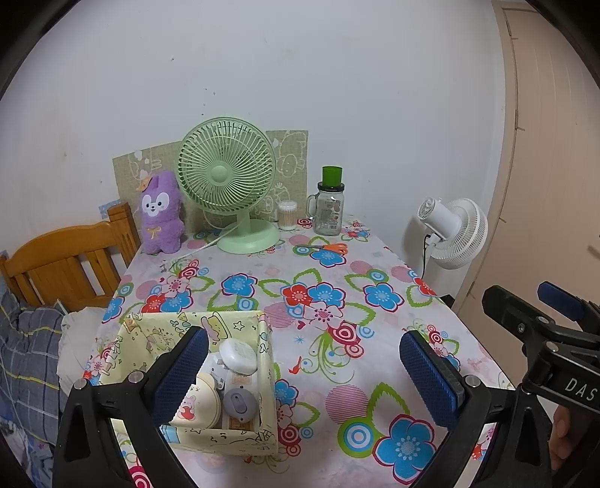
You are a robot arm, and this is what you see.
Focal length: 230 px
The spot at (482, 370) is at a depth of 10 in.
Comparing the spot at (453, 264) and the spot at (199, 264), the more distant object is the spot at (453, 264).
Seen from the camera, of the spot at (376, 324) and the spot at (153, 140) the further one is the spot at (153, 140).
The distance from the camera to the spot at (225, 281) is 18 in.
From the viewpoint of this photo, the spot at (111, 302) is 15 in away.
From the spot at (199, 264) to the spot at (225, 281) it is 4 in.
